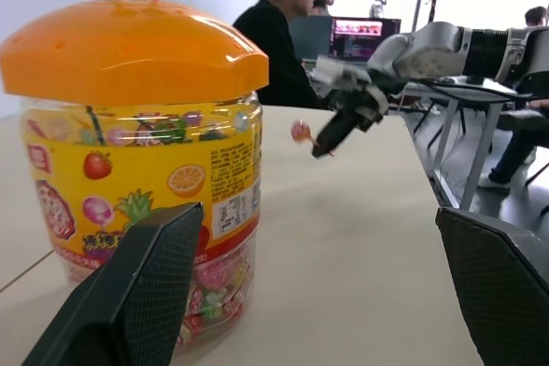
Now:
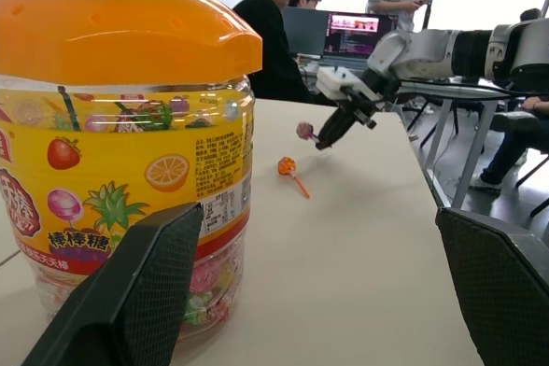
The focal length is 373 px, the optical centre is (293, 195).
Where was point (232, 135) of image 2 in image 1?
[243, 145]
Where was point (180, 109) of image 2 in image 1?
[196, 124]
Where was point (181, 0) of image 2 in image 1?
[196, 28]
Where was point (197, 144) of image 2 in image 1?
[212, 154]
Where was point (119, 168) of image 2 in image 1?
[145, 177]
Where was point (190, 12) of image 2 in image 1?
[203, 39]
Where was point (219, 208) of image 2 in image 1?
[233, 211]
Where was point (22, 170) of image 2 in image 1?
[61, 181]
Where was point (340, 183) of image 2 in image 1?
[345, 186]
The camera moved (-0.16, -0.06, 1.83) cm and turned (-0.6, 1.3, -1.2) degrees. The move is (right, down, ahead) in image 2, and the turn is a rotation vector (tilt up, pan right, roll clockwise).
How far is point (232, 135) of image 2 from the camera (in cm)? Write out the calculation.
Match in image 1: (243, 145)
Lens distortion: small
With the camera's turn undone = (243, 145) rotated by (0.6, -1.3, 1.2) degrees = (235, 140)
Disparity in y = 140 - 135 = 5 px, too small to triangulate
Estimated depth ~ 17.3 cm
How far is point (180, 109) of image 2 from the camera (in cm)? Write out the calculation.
Match in image 1: (196, 124)
Lens distortion: small
With the camera's turn undone = (196, 124) rotated by (0.6, -1.3, 1.2) degrees = (188, 117)
Disparity in x = 188 - 180 = 8 px, too small to triangulate
Estimated depth ~ 14.9 cm
